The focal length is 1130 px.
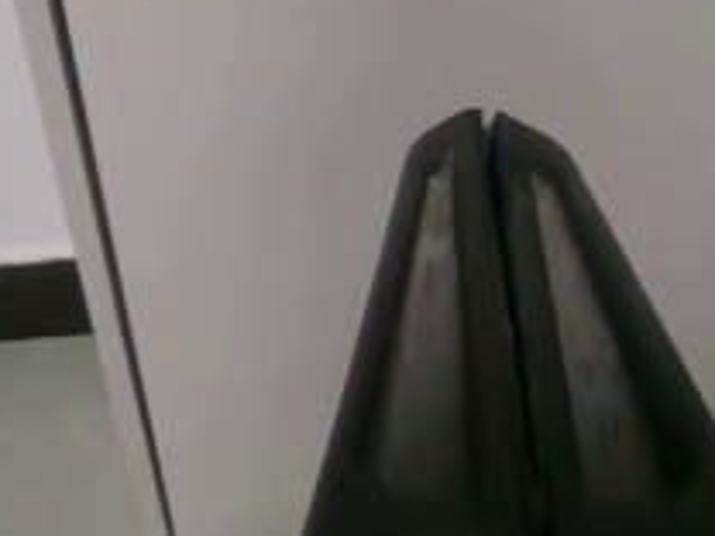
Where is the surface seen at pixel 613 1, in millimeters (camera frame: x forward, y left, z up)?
(335, -77, 81)

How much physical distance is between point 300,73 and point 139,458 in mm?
201

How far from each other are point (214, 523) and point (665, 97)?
10.96 inches

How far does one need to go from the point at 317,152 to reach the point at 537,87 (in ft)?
0.24

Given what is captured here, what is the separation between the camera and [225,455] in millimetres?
477

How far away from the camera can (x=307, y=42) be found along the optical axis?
0.33 metres

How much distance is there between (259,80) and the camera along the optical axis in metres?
0.34

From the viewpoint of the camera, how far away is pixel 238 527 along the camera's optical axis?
1.709ft

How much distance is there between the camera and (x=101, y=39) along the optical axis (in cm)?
31.6

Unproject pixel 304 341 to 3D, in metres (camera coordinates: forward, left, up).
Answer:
(0.430, 0.020, -0.027)

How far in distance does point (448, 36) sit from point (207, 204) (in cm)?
9.6

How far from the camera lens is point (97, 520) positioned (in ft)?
2.48

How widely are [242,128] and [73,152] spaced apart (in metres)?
0.05

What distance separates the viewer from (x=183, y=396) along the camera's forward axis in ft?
1.45

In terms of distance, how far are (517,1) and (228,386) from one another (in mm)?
193

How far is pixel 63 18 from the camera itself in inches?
12.16

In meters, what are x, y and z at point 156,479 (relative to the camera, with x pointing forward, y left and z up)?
(0.483, 0.084, -0.087)

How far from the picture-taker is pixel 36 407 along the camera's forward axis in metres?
0.81
